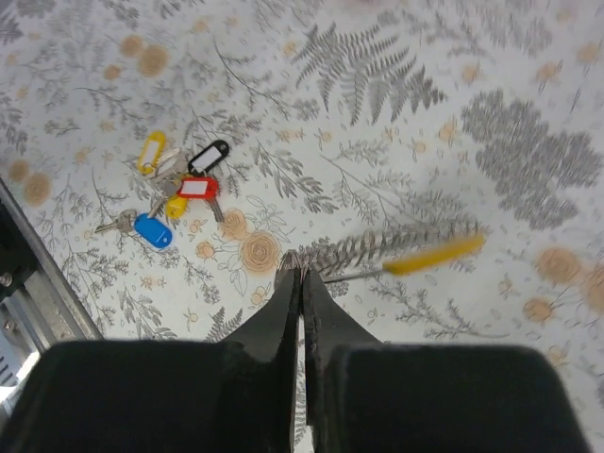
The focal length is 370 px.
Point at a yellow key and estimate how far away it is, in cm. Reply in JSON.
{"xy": [154, 145], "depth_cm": 39.7}
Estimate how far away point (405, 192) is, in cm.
32.8
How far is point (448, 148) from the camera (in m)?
0.326
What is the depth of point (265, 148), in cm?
36.8
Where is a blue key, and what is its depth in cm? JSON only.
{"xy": [149, 228], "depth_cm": 37.9}
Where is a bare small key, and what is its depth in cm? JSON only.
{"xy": [123, 224], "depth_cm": 39.1}
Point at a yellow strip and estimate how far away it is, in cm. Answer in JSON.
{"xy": [456, 247], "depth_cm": 31.0}
